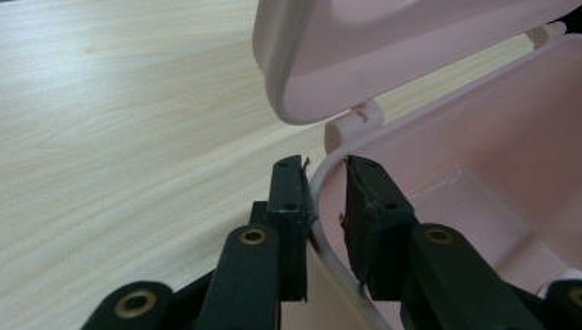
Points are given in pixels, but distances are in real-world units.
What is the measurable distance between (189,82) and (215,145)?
2.69 inches

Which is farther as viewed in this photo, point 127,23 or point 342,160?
point 127,23

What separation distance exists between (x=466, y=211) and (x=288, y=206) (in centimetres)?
20.6

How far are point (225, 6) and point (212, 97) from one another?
13.2 centimetres

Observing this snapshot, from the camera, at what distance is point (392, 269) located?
76 mm

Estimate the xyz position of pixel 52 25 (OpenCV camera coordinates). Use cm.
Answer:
(-20.6, -12.1, 28.8)

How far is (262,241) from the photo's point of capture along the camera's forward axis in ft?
0.226

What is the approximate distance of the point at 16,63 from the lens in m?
0.259

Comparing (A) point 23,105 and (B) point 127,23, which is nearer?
(A) point 23,105

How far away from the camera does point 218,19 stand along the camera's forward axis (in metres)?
0.335

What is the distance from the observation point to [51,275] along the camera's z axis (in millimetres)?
185

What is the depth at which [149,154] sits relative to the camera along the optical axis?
0.236 meters

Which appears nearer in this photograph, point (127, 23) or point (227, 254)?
point (227, 254)

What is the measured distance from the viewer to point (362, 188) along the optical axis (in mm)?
88

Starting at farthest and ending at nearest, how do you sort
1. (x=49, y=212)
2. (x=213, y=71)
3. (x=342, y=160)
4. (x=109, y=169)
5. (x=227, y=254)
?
(x=213, y=71)
(x=109, y=169)
(x=49, y=212)
(x=342, y=160)
(x=227, y=254)

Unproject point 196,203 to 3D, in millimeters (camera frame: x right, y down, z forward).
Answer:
(-62, 25, 223)

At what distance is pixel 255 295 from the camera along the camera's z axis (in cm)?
5.5

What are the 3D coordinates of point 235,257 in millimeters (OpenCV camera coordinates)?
(-11, 18, 64)

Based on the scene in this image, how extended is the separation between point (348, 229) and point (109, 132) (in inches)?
8.33

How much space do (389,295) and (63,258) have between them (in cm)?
19.1

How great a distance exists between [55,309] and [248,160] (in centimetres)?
14.1

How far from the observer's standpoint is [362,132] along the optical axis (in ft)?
0.394

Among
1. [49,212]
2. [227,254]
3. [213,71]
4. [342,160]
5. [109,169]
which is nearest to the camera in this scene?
[227,254]
